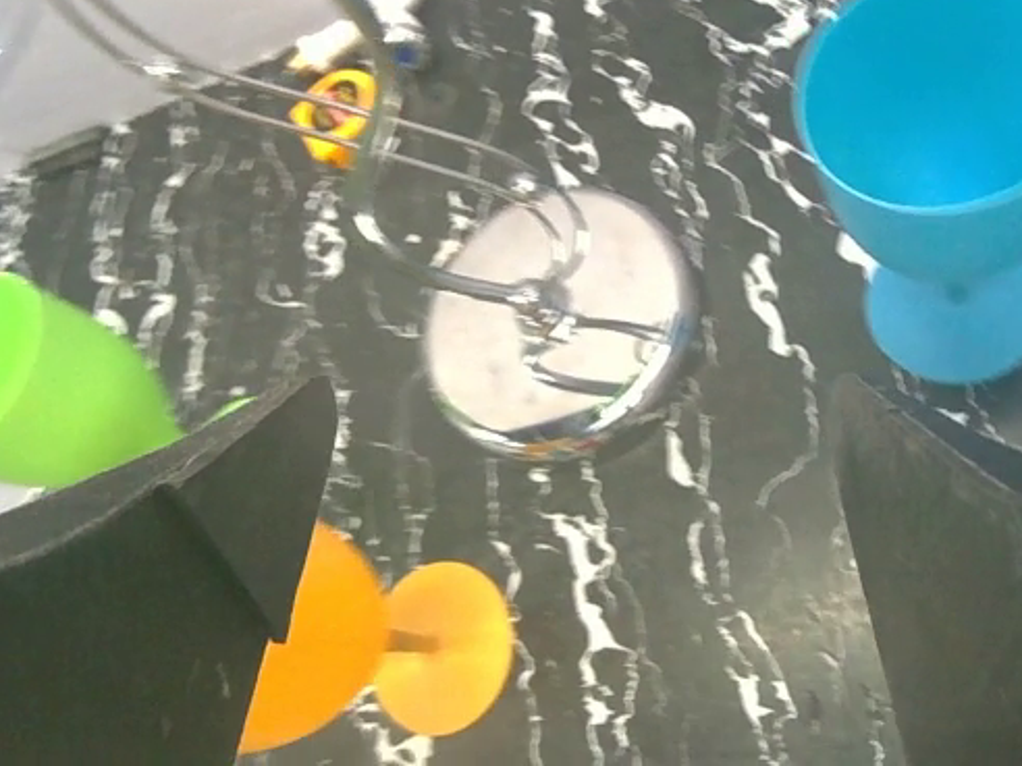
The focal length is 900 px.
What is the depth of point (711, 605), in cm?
37.6
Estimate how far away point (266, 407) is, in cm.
12.4
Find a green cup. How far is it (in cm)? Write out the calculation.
Location: (23, 397)
Endpoints: (18, 484), (48, 296)
Span in the image = √((48 − 18)² + (484 − 296)²) = 190 px
Real span ≈ 7.9 cm
Distance from the camera = focal length × real span / span in the image = 900 × 7.9 / 190 = 37.4 cm
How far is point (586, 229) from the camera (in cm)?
45.1
